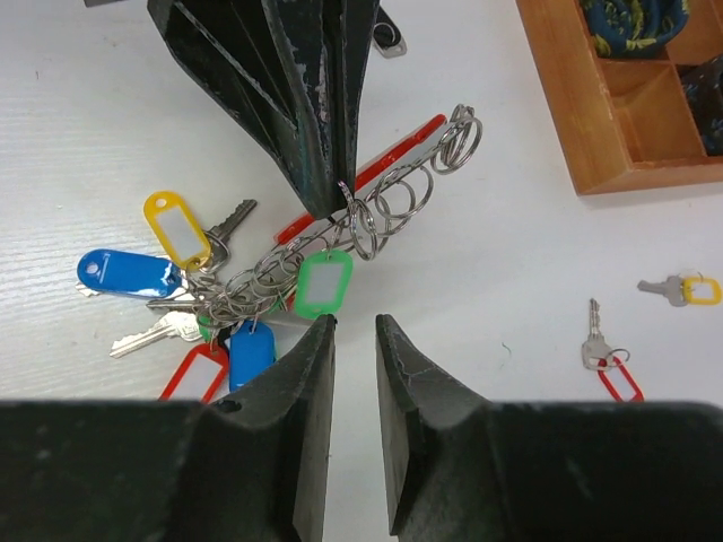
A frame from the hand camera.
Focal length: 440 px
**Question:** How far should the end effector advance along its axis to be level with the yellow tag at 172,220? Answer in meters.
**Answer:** 0.091 meters

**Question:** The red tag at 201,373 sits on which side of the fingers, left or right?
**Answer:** left

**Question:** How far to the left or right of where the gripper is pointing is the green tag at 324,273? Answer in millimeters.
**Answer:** 12 millimeters left

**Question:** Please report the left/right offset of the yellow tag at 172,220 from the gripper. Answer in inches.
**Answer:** 4.0 inches left

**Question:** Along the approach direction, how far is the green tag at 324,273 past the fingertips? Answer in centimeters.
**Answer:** 2.8 centimeters

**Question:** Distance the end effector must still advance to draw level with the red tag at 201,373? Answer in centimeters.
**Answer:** 2.2 centimeters

